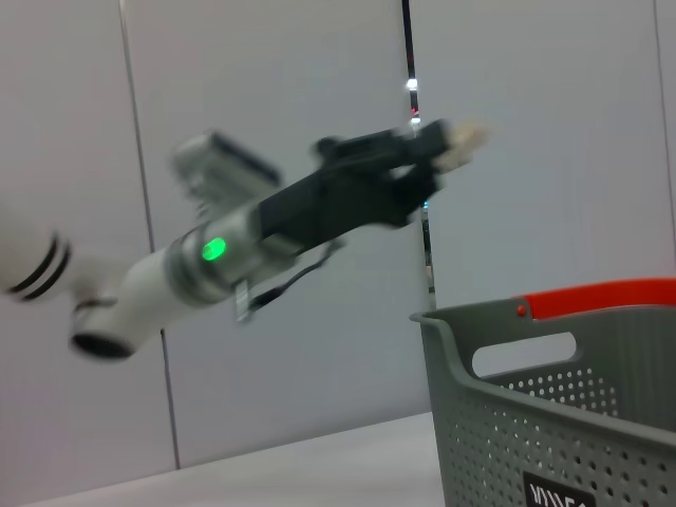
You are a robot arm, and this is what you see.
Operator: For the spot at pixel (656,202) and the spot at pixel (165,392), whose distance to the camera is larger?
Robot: The spot at pixel (165,392) is more distant.
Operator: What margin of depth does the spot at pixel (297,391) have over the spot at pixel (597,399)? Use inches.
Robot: Just about 11.2 inches.
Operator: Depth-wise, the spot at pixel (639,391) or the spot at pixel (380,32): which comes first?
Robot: the spot at pixel (639,391)
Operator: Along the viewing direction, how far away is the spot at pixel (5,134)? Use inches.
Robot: 29.2 inches.
